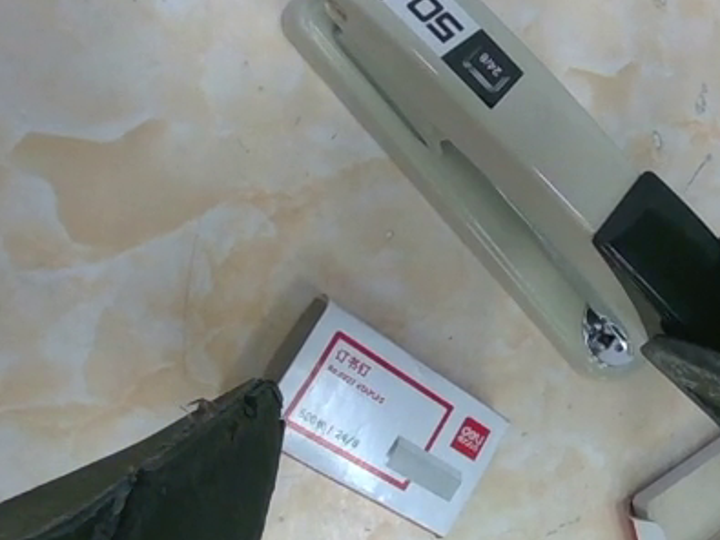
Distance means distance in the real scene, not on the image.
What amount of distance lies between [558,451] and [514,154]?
0.112 meters

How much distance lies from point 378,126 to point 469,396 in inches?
3.08

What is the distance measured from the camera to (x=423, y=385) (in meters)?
0.214

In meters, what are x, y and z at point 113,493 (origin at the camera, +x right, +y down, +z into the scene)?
(-0.028, 0.026, 0.096)

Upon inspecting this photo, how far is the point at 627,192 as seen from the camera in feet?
0.609

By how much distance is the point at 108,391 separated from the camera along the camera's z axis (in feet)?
0.647

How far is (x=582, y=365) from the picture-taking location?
0.245 meters

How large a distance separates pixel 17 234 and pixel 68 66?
39mm

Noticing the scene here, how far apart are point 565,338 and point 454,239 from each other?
1.82 inches

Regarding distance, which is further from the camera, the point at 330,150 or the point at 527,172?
the point at 330,150

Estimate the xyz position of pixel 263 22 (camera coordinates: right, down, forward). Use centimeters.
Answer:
(-2.3, -6.1, 20.4)

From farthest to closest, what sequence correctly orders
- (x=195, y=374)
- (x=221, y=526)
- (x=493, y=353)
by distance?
(x=493, y=353) → (x=195, y=374) → (x=221, y=526)

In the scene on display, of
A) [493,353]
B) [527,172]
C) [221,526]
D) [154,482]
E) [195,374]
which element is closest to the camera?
[154,482]

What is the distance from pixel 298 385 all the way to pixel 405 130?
7.2 cm

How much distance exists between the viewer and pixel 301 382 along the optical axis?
0.655 ft

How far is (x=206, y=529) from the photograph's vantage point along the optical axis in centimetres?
11.6

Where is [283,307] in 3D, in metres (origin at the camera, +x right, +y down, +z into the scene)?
(-0.019, 0.010, 0.211)

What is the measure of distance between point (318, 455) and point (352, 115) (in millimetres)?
89

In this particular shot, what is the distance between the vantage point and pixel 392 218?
220 mm

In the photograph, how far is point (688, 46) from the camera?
255mm

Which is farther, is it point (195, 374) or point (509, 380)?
point (509, 380)

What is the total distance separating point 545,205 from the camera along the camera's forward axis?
187 mm

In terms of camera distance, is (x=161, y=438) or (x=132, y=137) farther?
(x=132, y=137)
